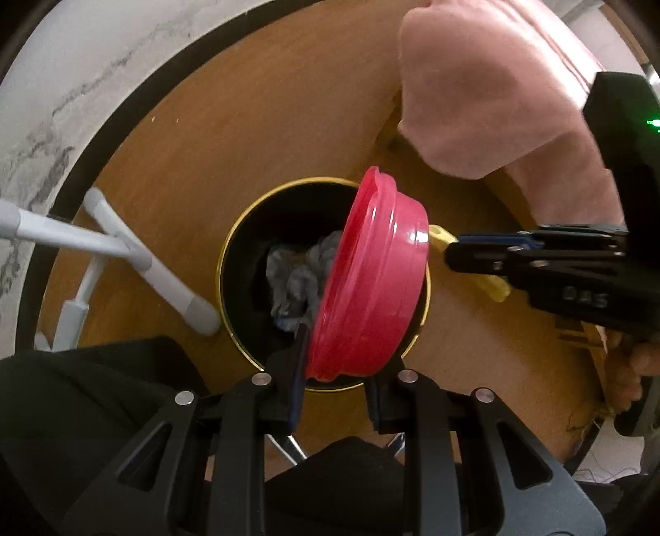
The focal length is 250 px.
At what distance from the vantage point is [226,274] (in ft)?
0.901

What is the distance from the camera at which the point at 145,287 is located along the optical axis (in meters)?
0.472

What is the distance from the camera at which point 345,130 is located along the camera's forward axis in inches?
22.16

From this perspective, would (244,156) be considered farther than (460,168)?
Yes

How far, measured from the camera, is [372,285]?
0.220 feet

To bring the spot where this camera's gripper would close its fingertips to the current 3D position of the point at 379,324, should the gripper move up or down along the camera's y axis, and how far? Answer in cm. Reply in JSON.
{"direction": "up", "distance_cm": 1.9}

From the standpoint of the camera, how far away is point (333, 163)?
21.73 inches

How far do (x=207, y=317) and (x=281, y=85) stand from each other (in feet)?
2.026

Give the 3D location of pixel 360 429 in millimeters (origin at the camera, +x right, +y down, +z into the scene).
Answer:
(72, 382, 512)

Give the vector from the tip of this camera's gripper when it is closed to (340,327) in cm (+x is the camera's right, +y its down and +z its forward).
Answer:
(0.3, -1.8, -5.8)

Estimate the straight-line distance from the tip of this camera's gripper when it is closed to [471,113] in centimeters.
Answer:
30.8

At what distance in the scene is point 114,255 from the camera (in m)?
0.360

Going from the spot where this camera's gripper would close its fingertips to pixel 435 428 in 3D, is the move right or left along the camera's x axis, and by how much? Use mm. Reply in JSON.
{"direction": "right", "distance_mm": 27}

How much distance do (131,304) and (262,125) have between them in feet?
1.764

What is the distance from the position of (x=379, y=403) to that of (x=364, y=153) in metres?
0.593

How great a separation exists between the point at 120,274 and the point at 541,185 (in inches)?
34.08

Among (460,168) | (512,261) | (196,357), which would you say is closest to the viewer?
(512,261)

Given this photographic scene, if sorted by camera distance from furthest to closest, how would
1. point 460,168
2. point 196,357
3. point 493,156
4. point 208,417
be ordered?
point 196,357 → point 460,168 → point 493,156 → point 208,417

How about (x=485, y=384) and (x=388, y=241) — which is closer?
(x=388, y=241)

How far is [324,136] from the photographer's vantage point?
555mm

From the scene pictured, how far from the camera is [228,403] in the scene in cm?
6.2

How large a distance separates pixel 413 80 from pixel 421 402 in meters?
0.359

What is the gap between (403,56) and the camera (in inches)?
9.08

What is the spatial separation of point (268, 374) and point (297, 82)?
73.3 centimetres

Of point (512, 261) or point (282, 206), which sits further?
point (282, 206)

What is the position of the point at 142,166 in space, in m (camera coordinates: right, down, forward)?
(-0.485, -0.265, 0.484)

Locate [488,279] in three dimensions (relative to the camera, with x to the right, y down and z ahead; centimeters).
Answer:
(9.9, 0.7, 13.7)
